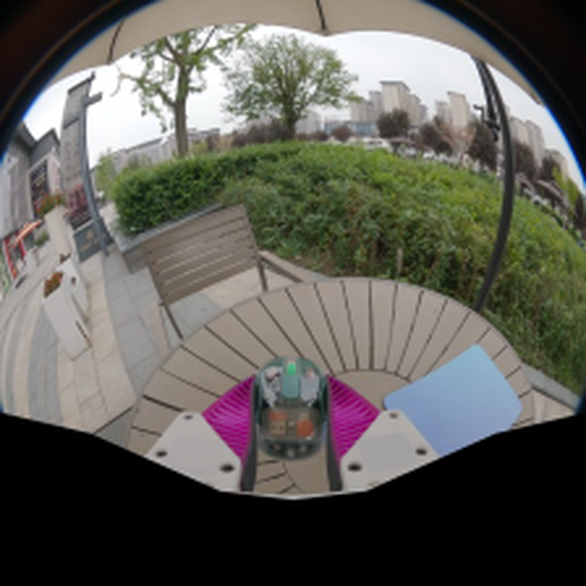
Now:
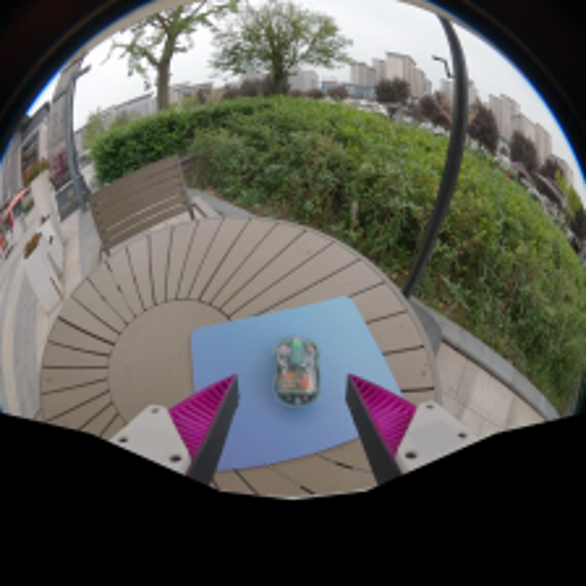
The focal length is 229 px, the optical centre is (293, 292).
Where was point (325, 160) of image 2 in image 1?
[367, 209]
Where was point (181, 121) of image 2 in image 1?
[207, 168]
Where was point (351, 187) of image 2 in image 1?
[394, 234]
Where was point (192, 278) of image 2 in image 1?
[350, 347]
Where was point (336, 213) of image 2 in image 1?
[379, 260]
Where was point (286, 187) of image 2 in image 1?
[327, 236]
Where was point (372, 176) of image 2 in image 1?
[414, 223]
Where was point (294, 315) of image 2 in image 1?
[453, 366]
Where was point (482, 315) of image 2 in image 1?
[517, 336]
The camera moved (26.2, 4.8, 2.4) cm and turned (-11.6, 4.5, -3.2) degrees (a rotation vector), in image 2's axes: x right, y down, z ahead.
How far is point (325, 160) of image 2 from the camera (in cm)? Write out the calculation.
In image 1: (367, 209)
Lens distortion: too large to triangulate
Depth ≈ 157.8 cm
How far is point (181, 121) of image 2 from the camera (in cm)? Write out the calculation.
In image 1: (207, 168)
Lens distortion: too large to triangulate
Depth ≈ 225.3 cm
